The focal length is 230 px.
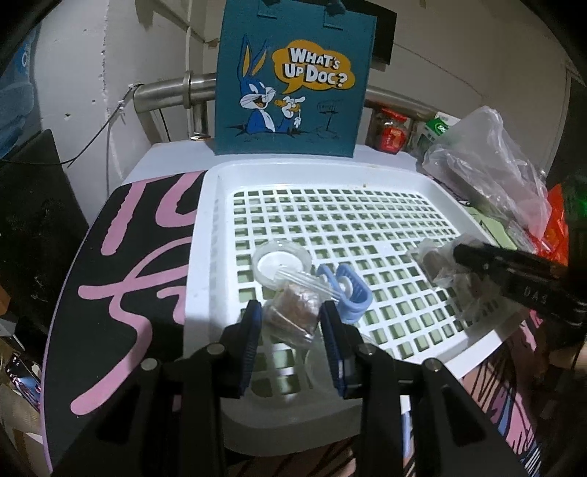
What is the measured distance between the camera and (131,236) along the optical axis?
187 mm

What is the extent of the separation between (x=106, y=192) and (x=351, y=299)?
0.424 m

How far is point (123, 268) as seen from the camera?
0.159 m

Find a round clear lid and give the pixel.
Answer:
(281, 262)

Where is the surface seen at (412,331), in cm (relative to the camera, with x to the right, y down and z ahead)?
(8.7, 6.0, 13.7)

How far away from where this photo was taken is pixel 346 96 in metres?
0.326

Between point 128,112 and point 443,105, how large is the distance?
230.4cm

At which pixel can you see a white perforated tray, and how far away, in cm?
(206, 257), 13.6 cm

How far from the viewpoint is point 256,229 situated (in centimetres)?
19.6

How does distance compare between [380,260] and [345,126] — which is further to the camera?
[345,126]

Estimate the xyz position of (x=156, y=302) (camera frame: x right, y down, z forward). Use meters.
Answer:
(-0.100, 0.041, 0.143)

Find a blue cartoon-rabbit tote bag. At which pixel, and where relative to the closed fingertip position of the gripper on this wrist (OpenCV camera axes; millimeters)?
[290, 81], offset (0, -310, 169)

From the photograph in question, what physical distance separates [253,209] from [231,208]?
2.2 cm

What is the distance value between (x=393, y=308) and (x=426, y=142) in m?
0.484

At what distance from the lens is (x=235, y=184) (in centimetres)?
23.9

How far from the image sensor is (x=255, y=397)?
101 mm

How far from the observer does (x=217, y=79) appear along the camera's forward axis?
0.261 meters

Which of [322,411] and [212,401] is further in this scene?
[322,411]

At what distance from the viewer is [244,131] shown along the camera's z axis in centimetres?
33.8

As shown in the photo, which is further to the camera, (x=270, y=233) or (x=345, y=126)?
(x=345, y=126)

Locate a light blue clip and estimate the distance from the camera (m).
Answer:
[349, 294], 0.143 m
